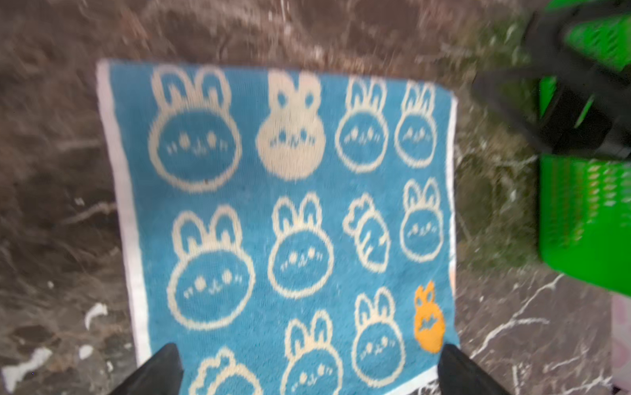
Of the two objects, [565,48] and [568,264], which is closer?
[565,48]

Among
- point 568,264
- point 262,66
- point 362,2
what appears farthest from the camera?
point 568,264

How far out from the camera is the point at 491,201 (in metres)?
0.299

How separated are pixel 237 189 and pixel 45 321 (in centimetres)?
11.4

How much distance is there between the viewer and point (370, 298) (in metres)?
0.218

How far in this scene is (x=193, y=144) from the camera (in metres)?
0.159

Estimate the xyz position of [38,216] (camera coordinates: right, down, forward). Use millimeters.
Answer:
(-137, 9, 126)

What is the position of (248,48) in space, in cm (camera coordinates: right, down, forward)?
(-4.4, -9.0, 17.6)

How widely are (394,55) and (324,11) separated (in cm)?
7.0

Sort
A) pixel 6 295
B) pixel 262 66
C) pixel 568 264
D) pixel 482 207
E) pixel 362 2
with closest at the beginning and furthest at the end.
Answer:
pixel 6 295
pixel 262 66
pixel 362 2
pixel 482 207
pixel 568 264

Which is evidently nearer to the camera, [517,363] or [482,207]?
[482,207]

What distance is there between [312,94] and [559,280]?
0.419m

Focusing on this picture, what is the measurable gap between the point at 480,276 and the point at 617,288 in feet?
0.441

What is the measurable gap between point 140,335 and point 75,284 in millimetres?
42

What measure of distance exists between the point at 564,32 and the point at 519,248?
27.1 centimetres

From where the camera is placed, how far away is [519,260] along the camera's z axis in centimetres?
32.5

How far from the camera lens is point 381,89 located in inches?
8.74

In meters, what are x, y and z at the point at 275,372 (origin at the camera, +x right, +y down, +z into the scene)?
(-0.028, 0.114, 0.181)

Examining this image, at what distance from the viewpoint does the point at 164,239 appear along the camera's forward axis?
150 mm

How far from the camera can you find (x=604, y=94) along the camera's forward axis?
122 mm

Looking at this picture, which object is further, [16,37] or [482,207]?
[482,207]

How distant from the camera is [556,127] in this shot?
0.213 meters

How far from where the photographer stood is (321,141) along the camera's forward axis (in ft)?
0.643
